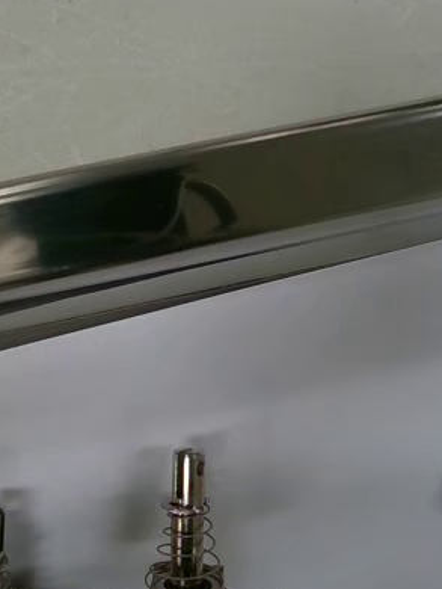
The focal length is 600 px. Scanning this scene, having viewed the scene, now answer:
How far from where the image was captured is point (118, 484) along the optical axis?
11.0 centimetres

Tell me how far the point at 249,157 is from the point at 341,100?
40 mm

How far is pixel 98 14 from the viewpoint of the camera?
3.70 inches

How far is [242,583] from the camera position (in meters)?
0.120

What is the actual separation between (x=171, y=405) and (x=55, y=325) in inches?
1.02

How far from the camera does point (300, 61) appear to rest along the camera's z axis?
102 mm

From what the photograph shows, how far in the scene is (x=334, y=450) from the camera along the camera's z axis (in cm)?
11.7

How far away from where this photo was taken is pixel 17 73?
93 mm

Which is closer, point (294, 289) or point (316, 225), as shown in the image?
point (316, 225)

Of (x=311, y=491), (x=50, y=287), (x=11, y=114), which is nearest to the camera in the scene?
(x=50, y=287)

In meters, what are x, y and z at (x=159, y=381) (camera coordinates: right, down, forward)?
(-0.011, 0.016, 0.107)

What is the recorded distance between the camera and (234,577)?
4.70 inches

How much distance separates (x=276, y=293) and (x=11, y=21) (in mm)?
62

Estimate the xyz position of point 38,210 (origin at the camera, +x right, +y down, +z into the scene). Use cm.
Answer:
(-2.1, -1.0, 6.9)

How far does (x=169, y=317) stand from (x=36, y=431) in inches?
1.24

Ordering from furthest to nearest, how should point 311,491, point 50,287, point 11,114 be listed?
point 311,491, point 11,114, point 50,287

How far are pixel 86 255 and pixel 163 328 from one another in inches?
1.40

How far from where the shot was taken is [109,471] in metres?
0.109

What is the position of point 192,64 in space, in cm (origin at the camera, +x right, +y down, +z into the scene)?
(-0.5, -3.7, 9.8)

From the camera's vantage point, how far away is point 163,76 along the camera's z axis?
98mm

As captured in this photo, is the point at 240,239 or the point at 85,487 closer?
the point at 240,239

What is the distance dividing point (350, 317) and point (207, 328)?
0.089 feet

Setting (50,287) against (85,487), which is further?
(85,487)
